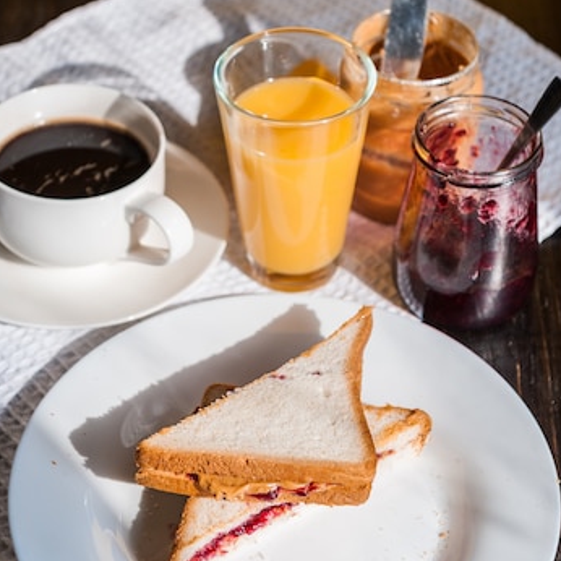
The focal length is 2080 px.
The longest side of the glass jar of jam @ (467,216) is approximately 11.9cm.
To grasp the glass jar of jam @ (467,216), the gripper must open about 6.8cm.
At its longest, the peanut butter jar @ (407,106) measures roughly 11.5cm.
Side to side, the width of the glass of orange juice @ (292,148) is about 6.9cm.
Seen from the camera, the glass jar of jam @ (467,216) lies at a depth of 103.5cm.
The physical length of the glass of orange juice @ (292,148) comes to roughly 13.5cm.
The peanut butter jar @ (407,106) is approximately 7.3cm in width.
